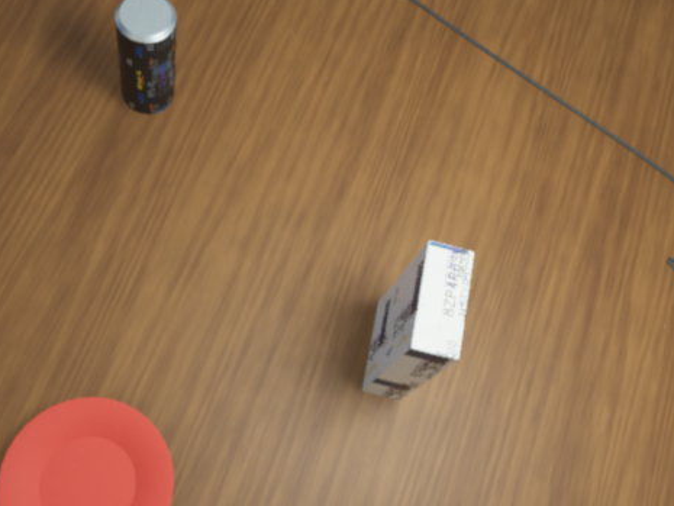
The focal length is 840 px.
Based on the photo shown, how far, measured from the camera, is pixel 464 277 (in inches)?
25.75

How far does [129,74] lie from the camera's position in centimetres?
76.8

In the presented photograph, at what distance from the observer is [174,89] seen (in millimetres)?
835

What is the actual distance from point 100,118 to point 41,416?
0.298m

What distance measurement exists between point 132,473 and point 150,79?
1.157 ft

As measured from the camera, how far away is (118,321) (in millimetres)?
758

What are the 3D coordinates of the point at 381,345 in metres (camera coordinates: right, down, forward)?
(0.039, 0.081, 0.740)

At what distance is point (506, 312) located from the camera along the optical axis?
0.836m

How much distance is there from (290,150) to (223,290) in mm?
165

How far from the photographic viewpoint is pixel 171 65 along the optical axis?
2.542ft

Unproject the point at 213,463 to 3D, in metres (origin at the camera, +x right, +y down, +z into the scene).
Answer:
(-0.107, 0.183, 0.733)

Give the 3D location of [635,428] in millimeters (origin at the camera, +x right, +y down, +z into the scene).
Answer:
(282, 166, 820)

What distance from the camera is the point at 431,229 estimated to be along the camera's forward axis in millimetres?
851

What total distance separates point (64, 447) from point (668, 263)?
0.618 meters

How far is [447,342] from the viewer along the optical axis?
24.91 inches

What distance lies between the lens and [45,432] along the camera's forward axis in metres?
0.703
